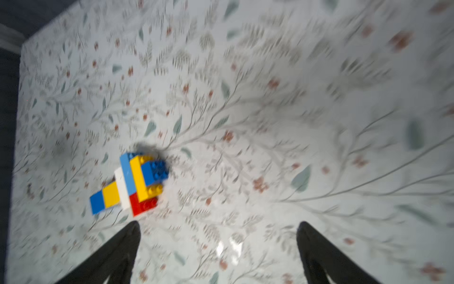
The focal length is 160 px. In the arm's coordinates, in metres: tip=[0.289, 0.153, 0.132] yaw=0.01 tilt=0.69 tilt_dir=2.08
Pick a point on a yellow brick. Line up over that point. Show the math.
Yellow brick: at (111, 195)
Going straight down, the gripper lands at: (256, 192)
Error right in the picture ≈ -0.239 m
Error up in the picture ≈ -0.018 m
Picture right, in the arm's axes = (cos(yaw), sin(yaw)) = (cos(0.01), sin(0.01)) = (1.000, 0.010)
Picture up, in the arm's axes = (-sin(yaw), cos(yaw)) = (-0.010, 1.000)
Move = error right × picture right + error up × picture up = -0.239 × (1.000, 0.010) + (-0.018) × (-0.010, 1.000) = (-0.239, -0.020) m
New position = tip + move = (0.289, 0.153) + (-0.239, -0.020) = (0.050, 0.133) m
Length of the move = √((-0.239)² + (-0.020)²) = 0.240 m
Lined up before the move (within 0.02 m)? 0.240 ≥ 0.02, so no
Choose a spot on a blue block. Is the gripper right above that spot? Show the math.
Blue block: at (97, 199)
Going straight down, the gripper lands at: (256, 192)
Error right in the picture ≈ -0.277 m
Error up in the picture ≈ -0.027 m
Picture right, in the arm's axes = (cos(yaw), sin(yaw)) = (cos(0.01), sin(0.01)) = (1.000, 0.010)
Picture up, in the arm's axes = (-sin(yaw), cos(yaw)) = (-0.010, 1.000)
Move = error right × picture right + error up × picture up = -0.277 × (1.000, 0.010) + (-0.027) × (-0.010, 1.000) = (-0.277, -0.030) m
New position = tip + move = (0.289, 0.153) + (-0.277, -0.030) = (0.012, 0.123) m
Length of the move = √((-0.277)² + (-0.030)²) = 0.279 m
Lined up (within 0.02 m)? 0.279 ≥ 0.02, so no
